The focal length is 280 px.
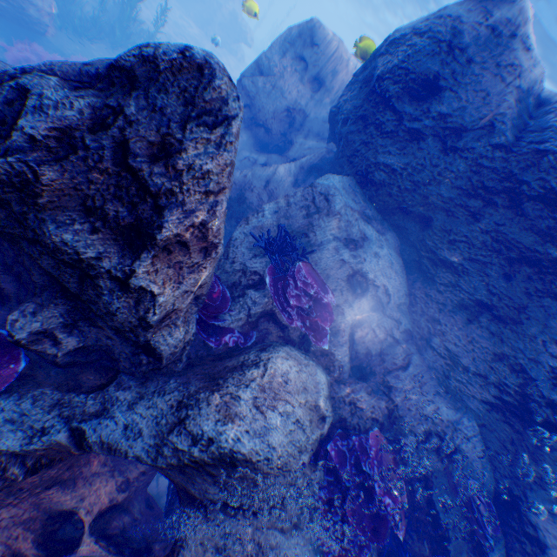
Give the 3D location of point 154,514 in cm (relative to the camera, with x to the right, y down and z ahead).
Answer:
(-196, 374, 440)

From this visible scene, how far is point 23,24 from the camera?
11195mm

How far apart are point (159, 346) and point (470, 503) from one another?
4.85 m

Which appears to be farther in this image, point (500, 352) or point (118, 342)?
point (500, 352)

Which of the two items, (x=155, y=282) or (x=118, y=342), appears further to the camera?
(x=118, y=342)

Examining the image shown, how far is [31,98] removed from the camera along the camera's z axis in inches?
80.0

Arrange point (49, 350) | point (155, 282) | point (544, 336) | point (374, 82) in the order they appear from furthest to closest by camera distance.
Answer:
point (374, 82) → point (544, 336) → point (49, 350) → point (155, 282)

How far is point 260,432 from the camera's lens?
298 centimetres

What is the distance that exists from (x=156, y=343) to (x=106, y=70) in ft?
8.55

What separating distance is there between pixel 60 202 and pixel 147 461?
8.30 ft

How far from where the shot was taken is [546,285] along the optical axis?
13.7 ft

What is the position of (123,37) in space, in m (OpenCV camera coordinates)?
(-8.11, -12.56, 14.54)

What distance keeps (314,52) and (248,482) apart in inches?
430

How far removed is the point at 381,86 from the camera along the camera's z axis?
5.43m

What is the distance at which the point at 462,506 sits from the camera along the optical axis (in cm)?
417

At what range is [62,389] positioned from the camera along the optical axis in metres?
3.08

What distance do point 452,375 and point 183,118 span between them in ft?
17.7

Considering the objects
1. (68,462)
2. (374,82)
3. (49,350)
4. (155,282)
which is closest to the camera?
(155,282)

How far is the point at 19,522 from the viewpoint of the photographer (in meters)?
3.04

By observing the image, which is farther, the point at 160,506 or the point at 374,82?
the point at 374,82

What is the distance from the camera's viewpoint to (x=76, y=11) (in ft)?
45.9

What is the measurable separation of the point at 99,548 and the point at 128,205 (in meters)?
4.05

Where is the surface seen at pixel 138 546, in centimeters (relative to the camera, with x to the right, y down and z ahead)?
(-184, 354, 367)
